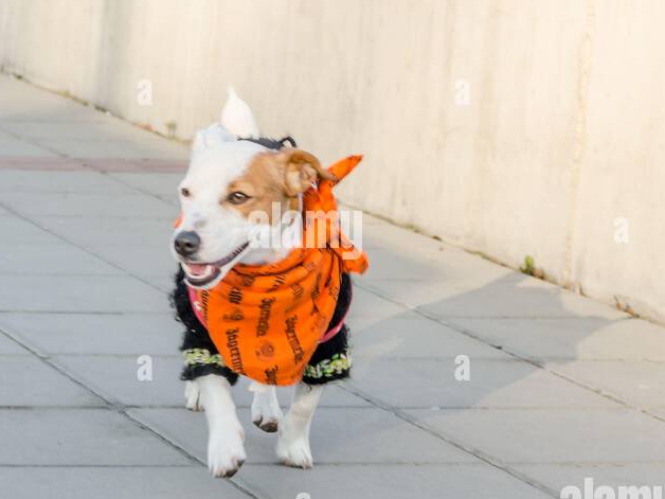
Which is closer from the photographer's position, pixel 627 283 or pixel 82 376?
pixel 82 376

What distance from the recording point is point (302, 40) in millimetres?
11496

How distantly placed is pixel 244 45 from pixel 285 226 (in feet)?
21.0

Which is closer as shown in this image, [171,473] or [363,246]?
[171,473]

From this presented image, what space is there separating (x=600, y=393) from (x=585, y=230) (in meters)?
1.85

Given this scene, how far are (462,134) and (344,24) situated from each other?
1365 mm

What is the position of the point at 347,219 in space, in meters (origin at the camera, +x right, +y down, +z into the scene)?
(0.08, -0.15, 10.44)

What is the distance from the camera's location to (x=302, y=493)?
5938 mm

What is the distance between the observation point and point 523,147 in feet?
31.6

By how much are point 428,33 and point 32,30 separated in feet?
17.2

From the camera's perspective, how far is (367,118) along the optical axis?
10829 mm

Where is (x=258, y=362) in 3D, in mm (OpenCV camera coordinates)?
(-214, 330, 5841)

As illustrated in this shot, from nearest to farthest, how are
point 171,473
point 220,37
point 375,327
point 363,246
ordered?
1. point 171,473
2. point 375,327
3. point 363,246
4. point 220,37

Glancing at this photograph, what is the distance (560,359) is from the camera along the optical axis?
26.2ft

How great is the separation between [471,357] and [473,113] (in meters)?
2.41

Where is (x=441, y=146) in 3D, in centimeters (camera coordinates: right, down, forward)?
(55, -52, 1021)

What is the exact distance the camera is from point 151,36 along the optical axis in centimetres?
1331

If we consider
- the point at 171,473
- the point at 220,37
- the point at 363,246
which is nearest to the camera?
the point at 171,473

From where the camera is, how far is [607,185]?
907 cm

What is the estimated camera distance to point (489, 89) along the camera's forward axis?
9.90 metres

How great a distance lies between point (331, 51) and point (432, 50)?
1.01 metres

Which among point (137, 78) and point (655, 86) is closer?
point (655, 86)

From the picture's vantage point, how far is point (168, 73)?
13.1 m
